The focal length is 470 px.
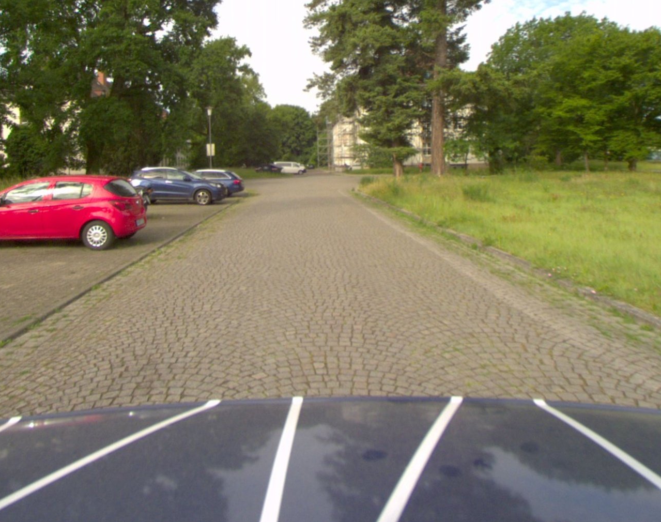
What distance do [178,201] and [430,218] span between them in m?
11.1

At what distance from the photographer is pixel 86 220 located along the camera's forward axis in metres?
8.87

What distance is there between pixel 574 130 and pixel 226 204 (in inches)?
1106

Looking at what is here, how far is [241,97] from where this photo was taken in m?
72.5

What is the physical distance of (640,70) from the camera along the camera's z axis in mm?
32931

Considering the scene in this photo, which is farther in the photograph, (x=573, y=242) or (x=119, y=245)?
(x=119, y=245)

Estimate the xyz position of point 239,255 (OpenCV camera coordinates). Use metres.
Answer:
(-1.75, -0.12, 8.84)

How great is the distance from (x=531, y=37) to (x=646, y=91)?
72.8 ft

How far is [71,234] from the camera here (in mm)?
8922

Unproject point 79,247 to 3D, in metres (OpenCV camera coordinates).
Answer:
(-5.02, -0.27, 9.17)

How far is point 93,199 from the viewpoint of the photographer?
29.3ft

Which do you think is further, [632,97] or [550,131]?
[550,131]

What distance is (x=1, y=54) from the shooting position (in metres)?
30.0

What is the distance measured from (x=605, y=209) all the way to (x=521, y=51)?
43085 mm

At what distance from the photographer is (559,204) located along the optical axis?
1521 cm

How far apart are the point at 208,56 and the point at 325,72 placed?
427 inches

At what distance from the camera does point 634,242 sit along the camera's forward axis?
892 centimetres

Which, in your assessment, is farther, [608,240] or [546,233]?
[546,233]

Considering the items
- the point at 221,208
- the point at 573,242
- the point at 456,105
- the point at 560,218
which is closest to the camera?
the point at 573,242

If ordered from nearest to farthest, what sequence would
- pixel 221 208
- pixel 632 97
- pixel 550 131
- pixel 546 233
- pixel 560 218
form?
pixel 546 233
pixel 560 218
pixel 221 208
pixel 632 97
pixel 550 131

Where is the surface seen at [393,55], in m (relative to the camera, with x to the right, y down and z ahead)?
(4.11, -13.50, 29.39)

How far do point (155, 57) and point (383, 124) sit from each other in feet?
63.9

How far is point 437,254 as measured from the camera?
8979mm
